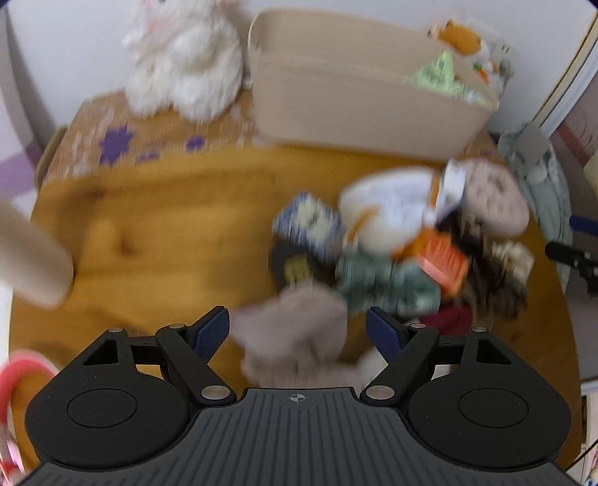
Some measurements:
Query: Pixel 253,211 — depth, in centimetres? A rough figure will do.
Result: approximately 29 cm
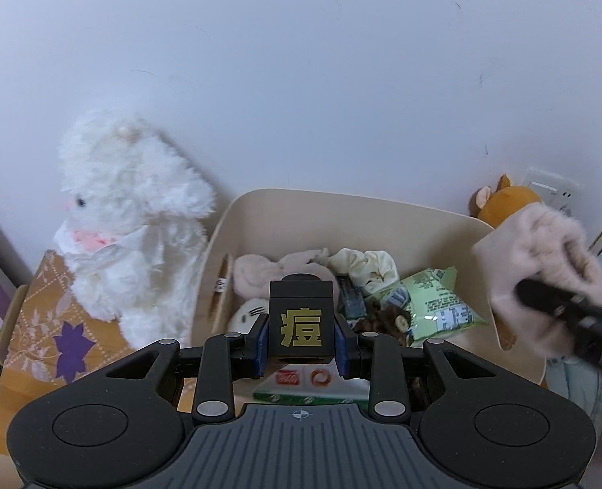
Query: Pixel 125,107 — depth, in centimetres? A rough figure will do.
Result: approximately 22 cm
